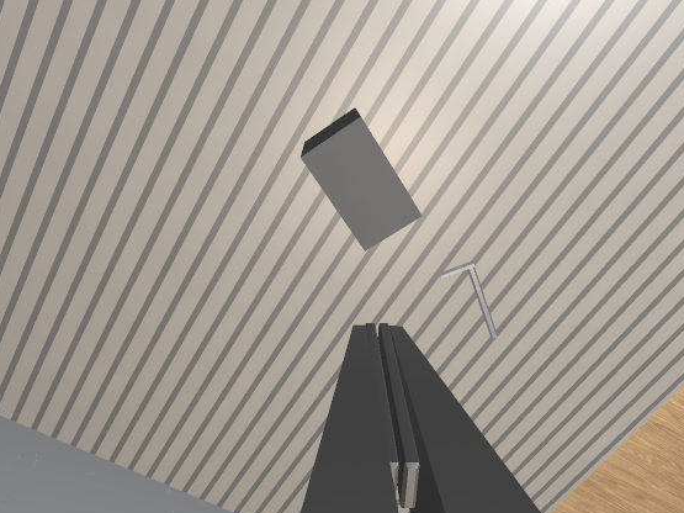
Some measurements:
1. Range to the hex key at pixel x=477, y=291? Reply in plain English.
From where the picture was taken, the hex key at pixel x=477, y=291 is about 44.0 cm away.
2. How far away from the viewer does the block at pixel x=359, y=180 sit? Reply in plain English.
The scene depth at the block at pixel x=359, y=180 is 33.5 cm.
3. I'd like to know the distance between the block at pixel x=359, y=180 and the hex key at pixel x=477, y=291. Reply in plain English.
The actual distance between the block at pixel x=359, y=180 and the hex key at pixel x=477, y=291 is close to 17.4 cm.
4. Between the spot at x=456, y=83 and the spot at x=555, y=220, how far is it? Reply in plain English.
distance from the spot at x=555, y=220 to the spot at x=456, y=83 is roughly 14.7 cm
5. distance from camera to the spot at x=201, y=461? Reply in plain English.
Measured from the camera, the spot at x=201, y=461 is 51.4 cm away.
